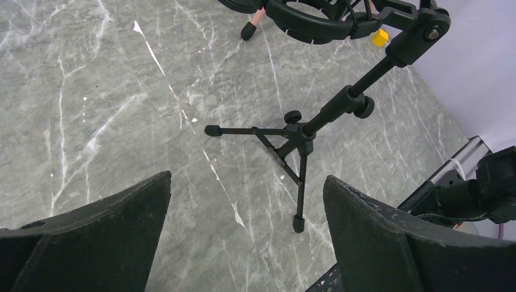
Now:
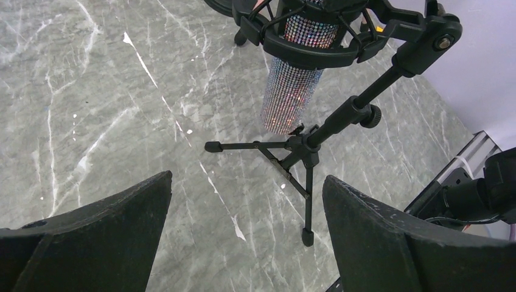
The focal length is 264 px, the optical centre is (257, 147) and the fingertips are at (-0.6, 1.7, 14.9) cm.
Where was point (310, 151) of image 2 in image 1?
[305, 139]
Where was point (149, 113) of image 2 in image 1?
[156, 100]
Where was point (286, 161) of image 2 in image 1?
[282, 149]
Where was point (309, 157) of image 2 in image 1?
[304, 145]
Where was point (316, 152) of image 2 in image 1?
[311, 140]
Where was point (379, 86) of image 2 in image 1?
[373, 76]
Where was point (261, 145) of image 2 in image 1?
[259, 131]
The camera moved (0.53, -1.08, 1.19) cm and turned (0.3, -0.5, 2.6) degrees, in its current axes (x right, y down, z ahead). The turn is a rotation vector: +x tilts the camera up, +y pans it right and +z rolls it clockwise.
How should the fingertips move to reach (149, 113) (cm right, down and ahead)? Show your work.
Same point in image 1: (156, 100)
Lens distortion: small
With the camera's turn undone = (156, 100) rotated by (-0.3, 0.5, -2.6) degrees = (157, 106)
Shift in x = 157 - 149 = 8 px, too small to triangulate
Depth by eye: about 32.9 cm
Right of the camera: about -13.6 cm
Down from the camera: about -4.3 cm
Offset = (right, down, depth) - fingertips = (-13.6, -4.3, 32.9) - (-0.6, 1.7, 14.9) = (-13.0, -6.0, 18.0) cm
Is that point where the fingertips would close? no
